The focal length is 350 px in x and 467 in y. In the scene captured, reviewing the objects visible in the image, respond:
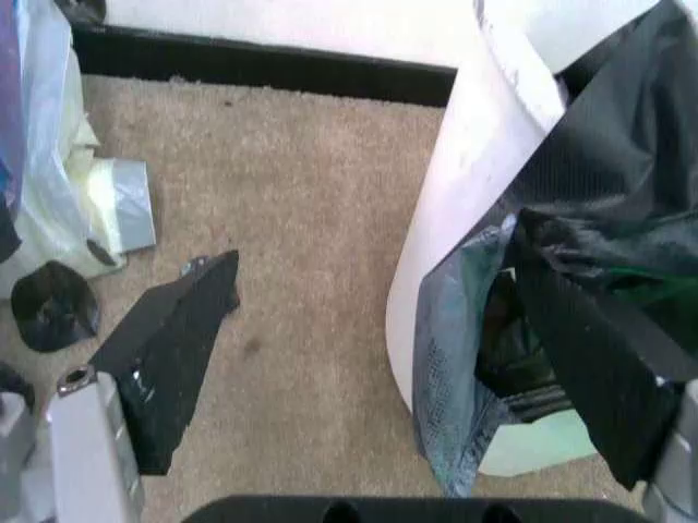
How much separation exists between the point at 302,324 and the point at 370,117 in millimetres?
285

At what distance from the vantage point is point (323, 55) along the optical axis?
51.0 cm

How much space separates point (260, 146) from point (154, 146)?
12.8cm

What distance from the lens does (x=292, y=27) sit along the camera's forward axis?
1.580ft

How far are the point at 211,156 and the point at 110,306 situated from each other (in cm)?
18.0

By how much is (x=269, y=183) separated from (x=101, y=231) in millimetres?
185

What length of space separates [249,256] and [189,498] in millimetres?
187

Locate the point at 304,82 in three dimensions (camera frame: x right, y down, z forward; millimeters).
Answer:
(-63, -204, 526)

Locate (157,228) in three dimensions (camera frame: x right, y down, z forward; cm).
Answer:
(-21.0, -3.0, 39.0)

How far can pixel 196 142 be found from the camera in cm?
45.2

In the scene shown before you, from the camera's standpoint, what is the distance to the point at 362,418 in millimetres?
348

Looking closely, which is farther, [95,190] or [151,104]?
[151,104]

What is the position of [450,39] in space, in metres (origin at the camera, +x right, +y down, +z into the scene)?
(0.157, -0.254, 0.531)

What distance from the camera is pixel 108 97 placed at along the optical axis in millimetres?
453

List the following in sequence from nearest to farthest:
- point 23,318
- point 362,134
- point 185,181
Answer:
point 23,318
point 185,181
point 362,134

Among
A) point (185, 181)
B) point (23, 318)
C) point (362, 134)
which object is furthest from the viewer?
point (362, 134)

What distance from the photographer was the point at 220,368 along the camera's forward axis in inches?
13.43

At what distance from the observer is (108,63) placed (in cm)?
45.9

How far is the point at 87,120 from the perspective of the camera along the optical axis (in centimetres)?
43.0

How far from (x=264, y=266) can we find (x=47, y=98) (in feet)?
0.730

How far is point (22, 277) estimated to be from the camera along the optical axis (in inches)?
12.05

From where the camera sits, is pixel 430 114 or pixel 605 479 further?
pixel 430 114

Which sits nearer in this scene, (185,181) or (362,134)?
(185,181)
